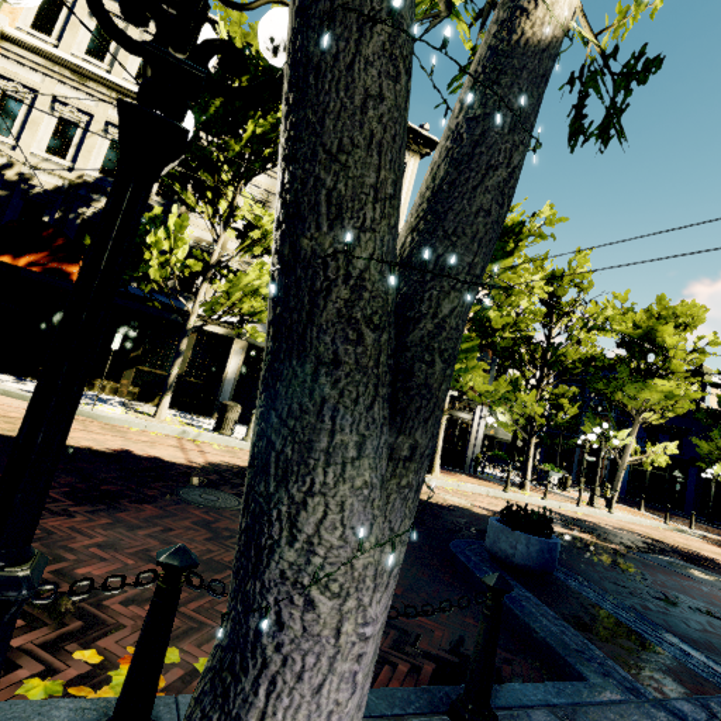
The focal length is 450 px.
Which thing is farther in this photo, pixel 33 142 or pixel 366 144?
pixel 33 142

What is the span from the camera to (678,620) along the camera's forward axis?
22.8 ft

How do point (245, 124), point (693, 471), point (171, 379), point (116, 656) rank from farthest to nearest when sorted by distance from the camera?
point (693, 471) > point (171, 379) > point (245, 124) > point (116, 656)

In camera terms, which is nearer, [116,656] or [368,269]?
[368,269]

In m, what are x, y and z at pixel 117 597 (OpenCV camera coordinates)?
(-1.85, 1.79, 3.56)

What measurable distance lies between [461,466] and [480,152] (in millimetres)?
21646

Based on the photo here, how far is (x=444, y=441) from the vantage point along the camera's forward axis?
23.7 metres

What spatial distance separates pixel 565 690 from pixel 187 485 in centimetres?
562

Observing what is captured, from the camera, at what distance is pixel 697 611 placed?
7.73 meters

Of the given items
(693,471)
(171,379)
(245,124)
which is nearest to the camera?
(245,124)

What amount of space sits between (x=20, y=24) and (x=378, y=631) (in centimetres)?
2023

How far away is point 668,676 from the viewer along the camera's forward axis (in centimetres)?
455

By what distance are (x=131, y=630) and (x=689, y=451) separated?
4245cm

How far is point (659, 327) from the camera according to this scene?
64.0 feet

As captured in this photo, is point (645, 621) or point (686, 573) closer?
point (645, 621)

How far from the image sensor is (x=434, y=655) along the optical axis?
400 cm

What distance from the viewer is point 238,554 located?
1.27 meters

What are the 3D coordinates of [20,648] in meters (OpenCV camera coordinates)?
(-2.00, 1.68, 2.76)

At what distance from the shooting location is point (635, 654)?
4899 mm

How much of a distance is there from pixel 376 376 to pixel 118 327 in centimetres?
1640

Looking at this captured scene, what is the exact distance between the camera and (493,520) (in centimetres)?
716

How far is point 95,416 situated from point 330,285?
1171 centimetres

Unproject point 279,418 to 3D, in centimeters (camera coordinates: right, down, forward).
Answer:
(-21, 15, 118)
